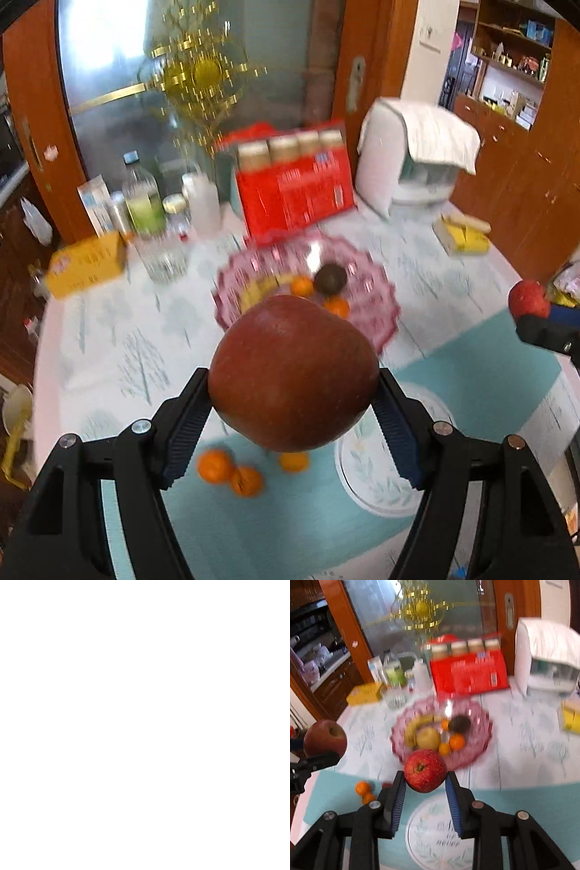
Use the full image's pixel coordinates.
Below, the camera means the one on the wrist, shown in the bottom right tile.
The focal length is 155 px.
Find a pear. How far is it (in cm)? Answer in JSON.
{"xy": [429, 739], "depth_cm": 40.0}
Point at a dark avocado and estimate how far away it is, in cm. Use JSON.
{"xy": [459, 722], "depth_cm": 39.2}
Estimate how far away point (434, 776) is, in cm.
10.0
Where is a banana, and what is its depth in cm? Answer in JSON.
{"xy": [416, 725], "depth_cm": 44.6}
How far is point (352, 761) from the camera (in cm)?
48.5
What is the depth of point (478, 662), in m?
0.47
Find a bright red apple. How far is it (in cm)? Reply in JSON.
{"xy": [425, 770], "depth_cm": 9.9}
